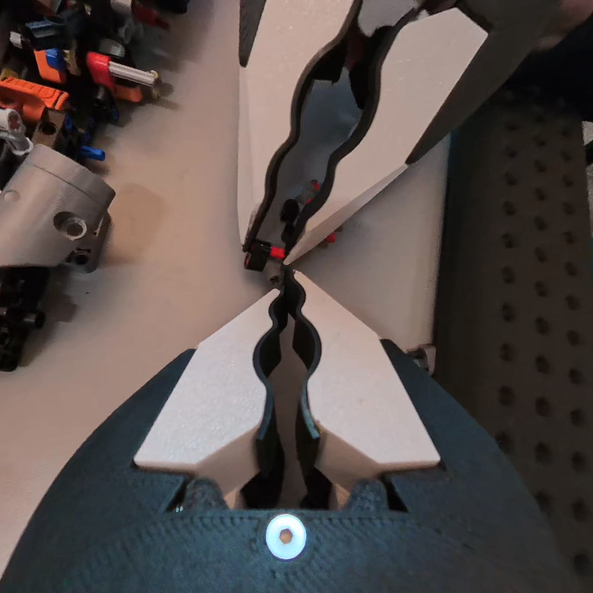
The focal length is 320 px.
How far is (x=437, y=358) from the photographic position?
0.549ft

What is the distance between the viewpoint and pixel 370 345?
0.094 meters

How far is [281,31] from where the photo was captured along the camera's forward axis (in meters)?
0.107

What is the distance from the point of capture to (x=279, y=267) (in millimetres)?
153

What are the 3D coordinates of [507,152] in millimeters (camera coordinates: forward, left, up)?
(212, -133, 89)

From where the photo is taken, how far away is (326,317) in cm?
10.6

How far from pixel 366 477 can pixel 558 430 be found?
0.153 meters

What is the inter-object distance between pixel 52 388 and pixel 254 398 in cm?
10.0

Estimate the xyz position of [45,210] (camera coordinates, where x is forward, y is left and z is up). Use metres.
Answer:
(0.099, 0.078, 0.026)

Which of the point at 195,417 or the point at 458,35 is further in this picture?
the point at 458,35

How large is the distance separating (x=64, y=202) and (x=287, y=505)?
14.4cm

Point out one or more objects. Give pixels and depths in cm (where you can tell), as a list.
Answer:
- small grey peg [276,275]
- small black-and-red subassembly [262,256]: 14.4 cm
- pale table [164,249]: 15.2 cm
- large part-built lego model [8,141]: 10.7 cm

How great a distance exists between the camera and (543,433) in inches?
6.06

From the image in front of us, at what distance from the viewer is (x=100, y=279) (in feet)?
0.458

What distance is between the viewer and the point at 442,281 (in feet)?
0.609

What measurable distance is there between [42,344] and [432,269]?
199 mm

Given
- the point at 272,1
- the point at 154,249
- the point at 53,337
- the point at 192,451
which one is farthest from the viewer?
the point at 154,249

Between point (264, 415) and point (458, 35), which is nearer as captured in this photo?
point (264, 415)
